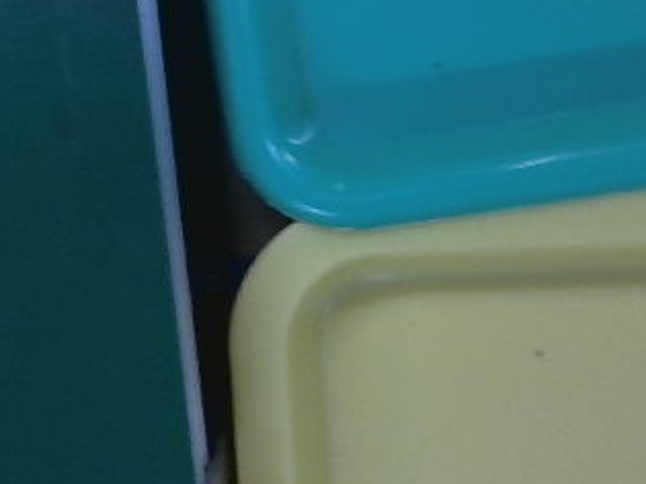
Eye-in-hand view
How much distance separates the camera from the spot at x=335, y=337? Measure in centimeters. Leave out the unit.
26.7
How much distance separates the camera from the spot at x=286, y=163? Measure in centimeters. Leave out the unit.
23.2
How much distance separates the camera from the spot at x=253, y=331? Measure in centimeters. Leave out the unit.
23.8
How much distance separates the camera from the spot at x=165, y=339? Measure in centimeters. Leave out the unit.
19.8
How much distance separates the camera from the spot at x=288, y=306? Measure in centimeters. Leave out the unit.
24.0
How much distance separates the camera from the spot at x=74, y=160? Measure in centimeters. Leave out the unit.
19.3
